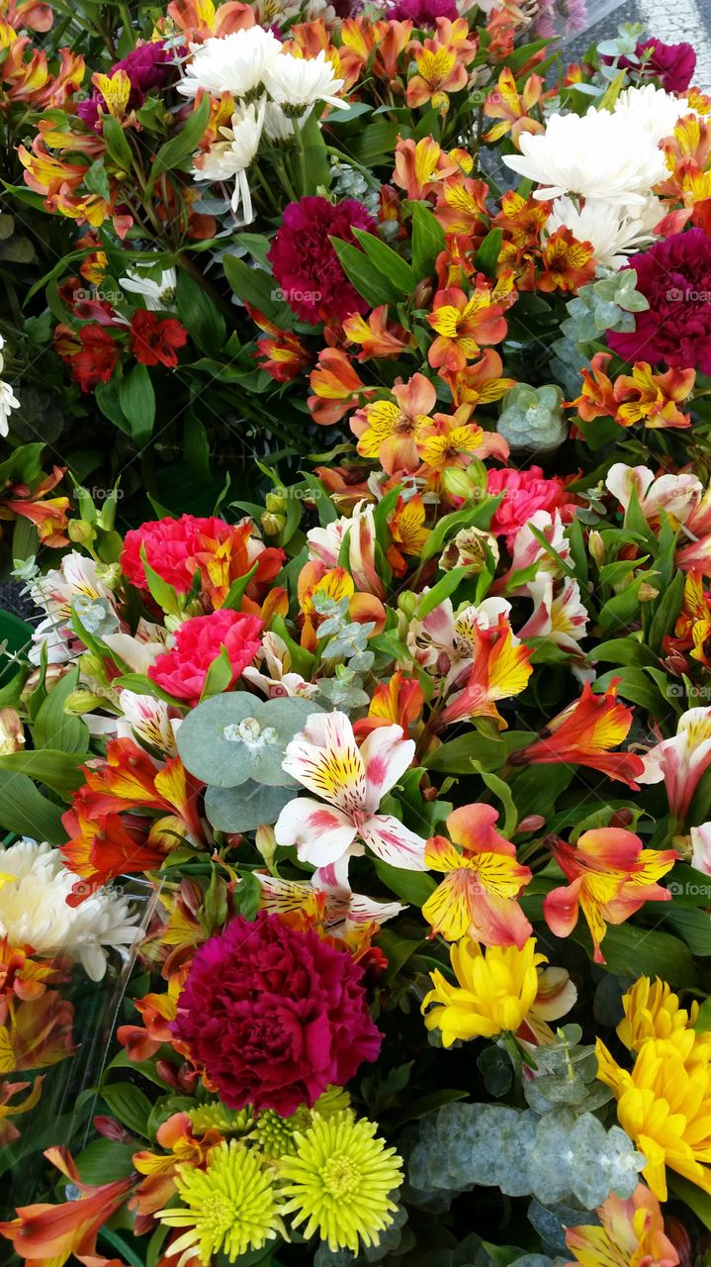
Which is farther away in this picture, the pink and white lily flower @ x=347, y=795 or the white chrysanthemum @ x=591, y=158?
Looks like the white chrysanthemum.
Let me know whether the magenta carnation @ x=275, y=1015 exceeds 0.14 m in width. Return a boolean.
false
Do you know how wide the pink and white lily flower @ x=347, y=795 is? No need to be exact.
Maybe 0.05 m.
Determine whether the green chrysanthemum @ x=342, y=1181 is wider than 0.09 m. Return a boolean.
false
